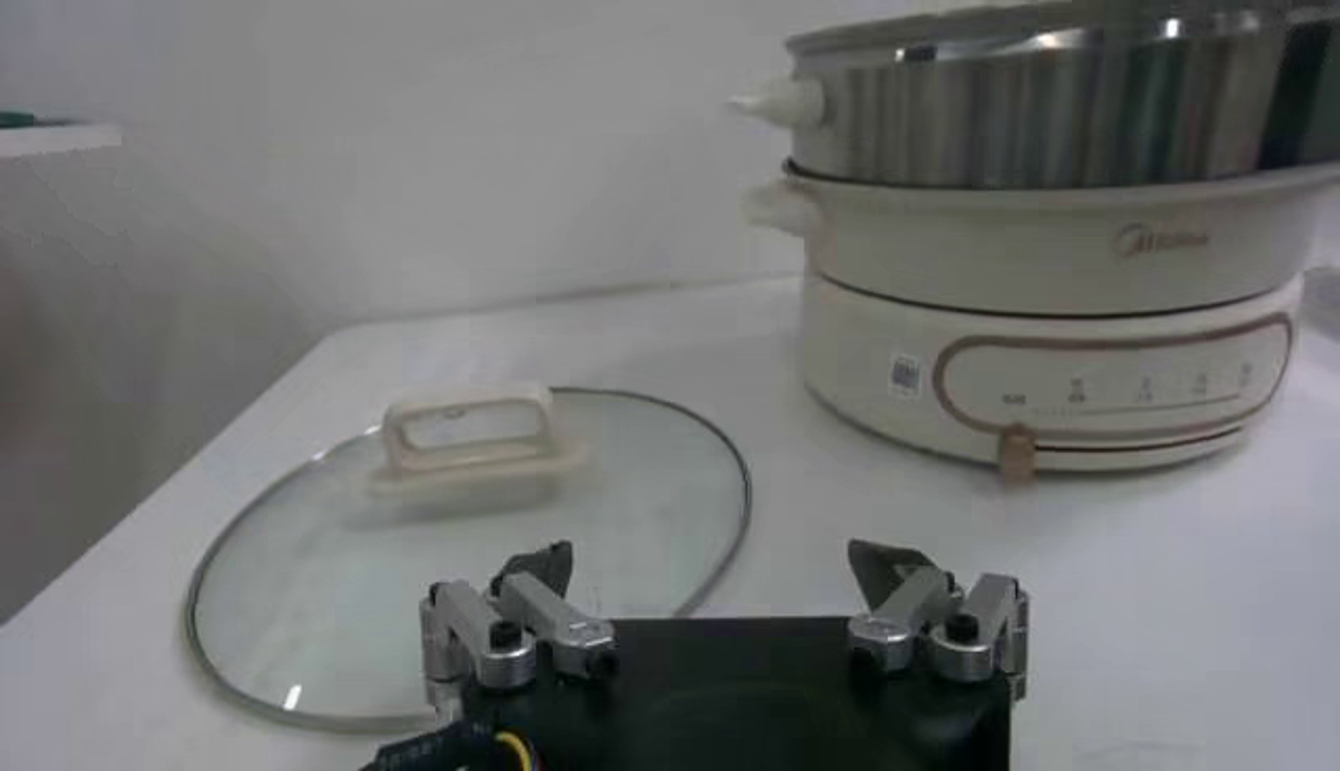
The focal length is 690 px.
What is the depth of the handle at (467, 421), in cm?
37.7
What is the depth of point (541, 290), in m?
0.726
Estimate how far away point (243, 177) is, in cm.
65.5
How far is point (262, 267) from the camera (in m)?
0.691
